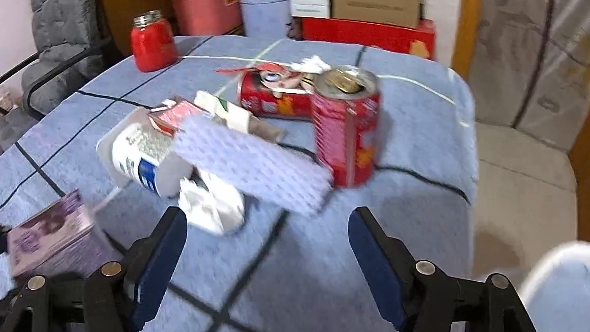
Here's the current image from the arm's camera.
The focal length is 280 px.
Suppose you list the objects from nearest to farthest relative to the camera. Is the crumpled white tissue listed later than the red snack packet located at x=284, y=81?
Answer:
no
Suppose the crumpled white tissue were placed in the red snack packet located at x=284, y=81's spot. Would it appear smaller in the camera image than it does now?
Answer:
yes
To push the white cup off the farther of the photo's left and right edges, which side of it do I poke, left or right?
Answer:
left
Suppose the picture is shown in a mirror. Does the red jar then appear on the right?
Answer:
yes
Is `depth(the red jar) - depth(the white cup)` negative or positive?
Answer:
positive
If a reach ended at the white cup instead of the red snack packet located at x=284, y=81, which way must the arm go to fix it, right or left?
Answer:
right
